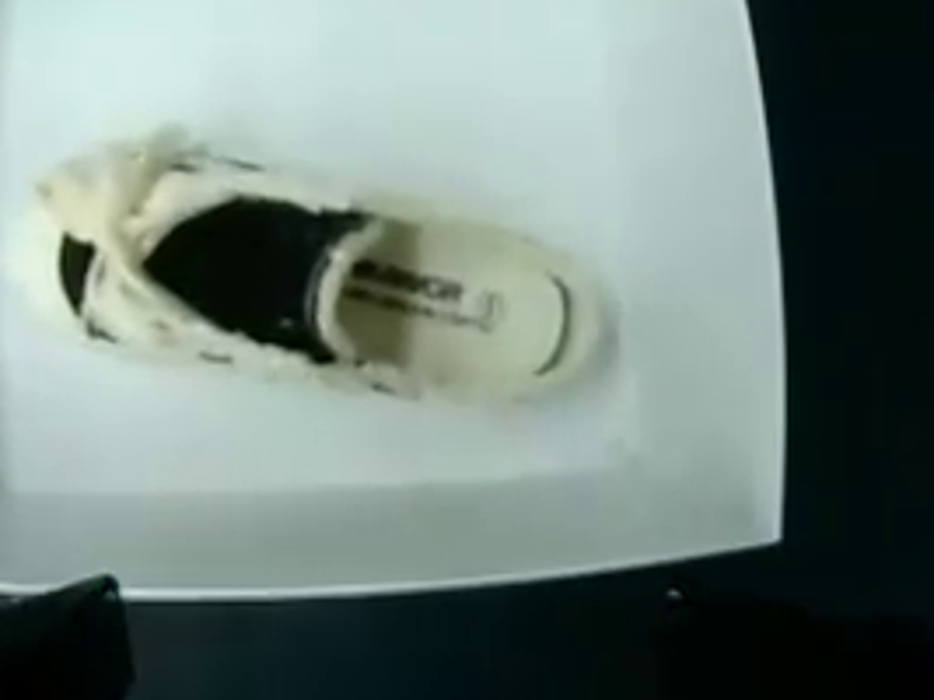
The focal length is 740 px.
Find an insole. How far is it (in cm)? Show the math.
Position in the image: (449, 306)
Opposite edges: (447, 379), (463, 230)
Apparent size = sqrt((463 - 447)^2 + (379 - 230)^2) = 150 px
Actual size ≈ 6.5 cm
Distance = focal length * actual size / apparent size = 740 * 6.5 / 150 = 32.1 cm
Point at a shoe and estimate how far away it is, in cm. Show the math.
Position in the image: (169, 246)
Opposite edges: (284, 376), (335, 194)
Apparent size = sqrt((335 - 284)^2 + (376 - 194)^2) = 189 px
Actual size ≈ 7.0 cm
Distance = focal length * actual size / apparent size = 740 * 7.0 / 189 = 27.4 cm
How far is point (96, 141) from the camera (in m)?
0.340
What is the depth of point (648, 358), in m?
0.321
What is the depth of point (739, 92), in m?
0.212
